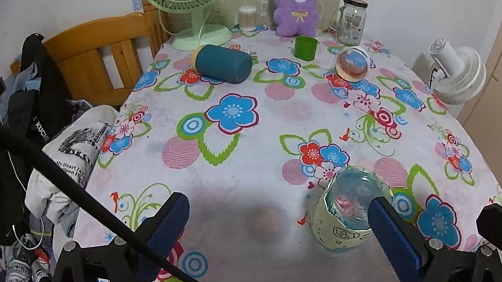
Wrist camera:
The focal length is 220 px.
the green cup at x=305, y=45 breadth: 49mm.
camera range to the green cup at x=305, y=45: 448mm.
